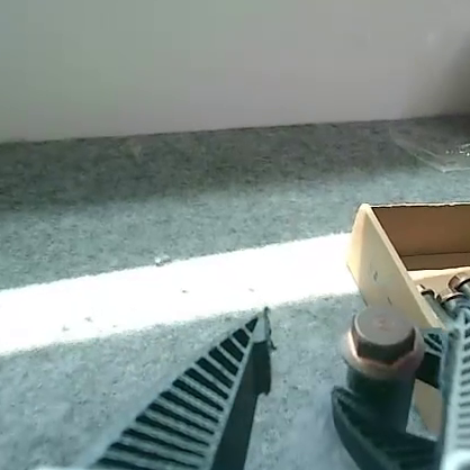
Q1. Should the operator aim the camera further left or right to frame the bolt @ <381, 334> in the middle?
A1. right

Q2. Going by the picture, should the bolt @ <381, 334> be shifted right or left to make it less off-centre?
A2. left

